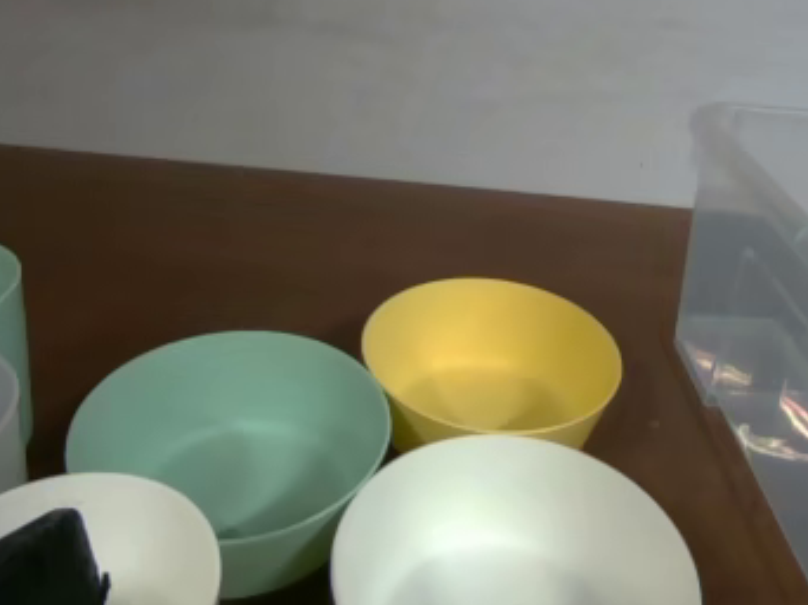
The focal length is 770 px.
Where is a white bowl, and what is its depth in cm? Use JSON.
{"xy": [520, 584], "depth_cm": 28.8}
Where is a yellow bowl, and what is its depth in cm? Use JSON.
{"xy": [494, 360], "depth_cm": 40.9}
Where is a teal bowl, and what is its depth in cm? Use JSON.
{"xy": [242, 417], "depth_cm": 34.8}
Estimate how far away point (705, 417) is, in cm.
39.8
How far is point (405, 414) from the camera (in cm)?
31.2
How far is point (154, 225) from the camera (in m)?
0.522
